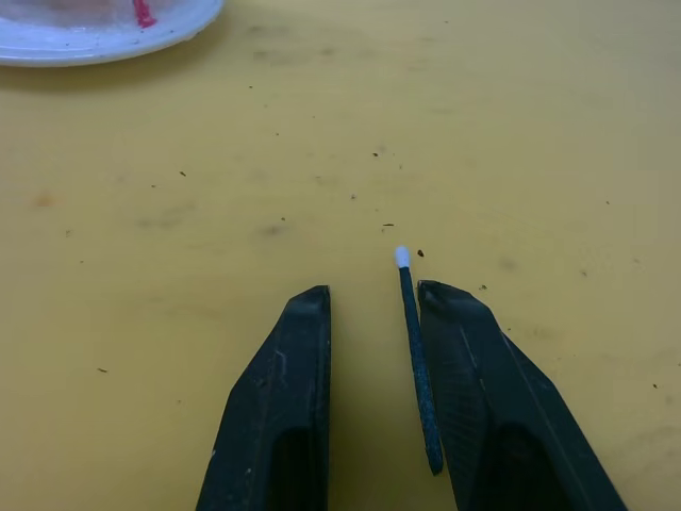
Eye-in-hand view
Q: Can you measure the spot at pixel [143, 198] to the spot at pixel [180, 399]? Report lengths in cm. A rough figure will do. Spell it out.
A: six centimetres
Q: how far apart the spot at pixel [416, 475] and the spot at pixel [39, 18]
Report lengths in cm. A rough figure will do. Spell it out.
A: eighteen centimetres
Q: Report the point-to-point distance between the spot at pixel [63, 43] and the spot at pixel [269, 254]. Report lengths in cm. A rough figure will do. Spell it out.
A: eleven centimetres
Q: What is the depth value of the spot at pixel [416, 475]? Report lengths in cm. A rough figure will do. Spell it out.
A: eight centimetres
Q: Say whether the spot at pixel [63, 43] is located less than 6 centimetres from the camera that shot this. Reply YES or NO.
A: NO
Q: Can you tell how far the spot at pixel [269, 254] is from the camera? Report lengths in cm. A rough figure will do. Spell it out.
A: eleven centimetres
